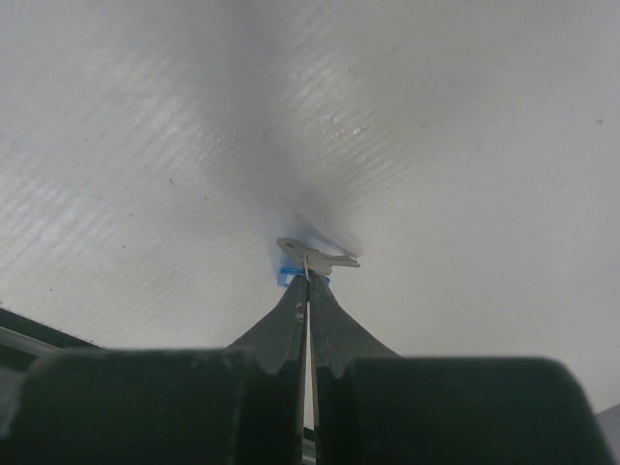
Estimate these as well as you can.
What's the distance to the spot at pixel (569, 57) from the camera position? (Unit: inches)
5.7 inches.
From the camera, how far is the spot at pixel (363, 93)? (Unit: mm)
138 millimeters.
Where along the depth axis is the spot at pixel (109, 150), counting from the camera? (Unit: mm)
133 millimeters.
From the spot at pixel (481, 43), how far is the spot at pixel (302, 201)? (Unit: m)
0.089 meters.
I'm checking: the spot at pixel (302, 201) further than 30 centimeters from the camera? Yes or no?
No.
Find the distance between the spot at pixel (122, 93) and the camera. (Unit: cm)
12.2 centimeters.
